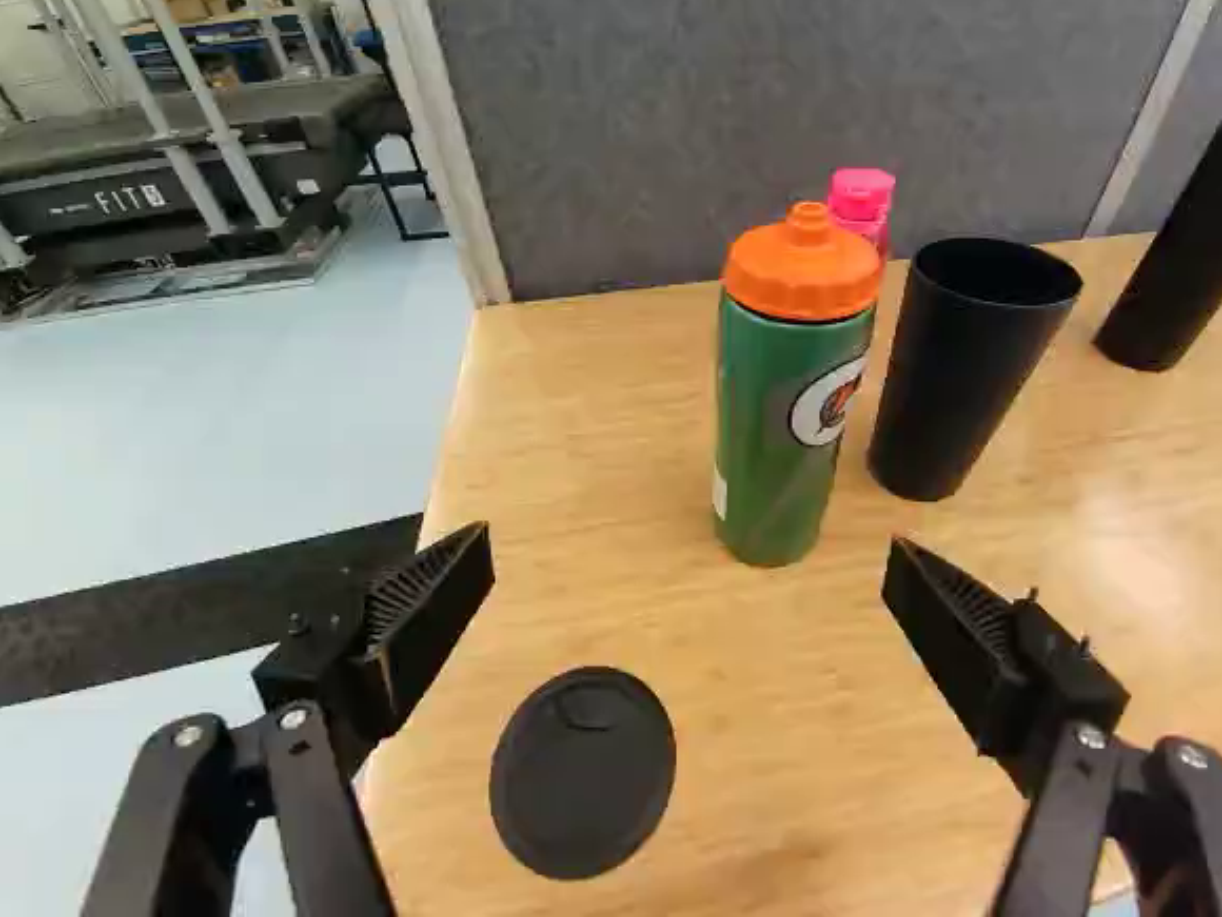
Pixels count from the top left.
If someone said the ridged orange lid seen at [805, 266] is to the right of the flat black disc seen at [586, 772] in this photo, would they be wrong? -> no
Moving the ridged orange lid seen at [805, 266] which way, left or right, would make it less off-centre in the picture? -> left
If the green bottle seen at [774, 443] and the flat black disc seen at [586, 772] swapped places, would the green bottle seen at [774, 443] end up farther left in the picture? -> yes
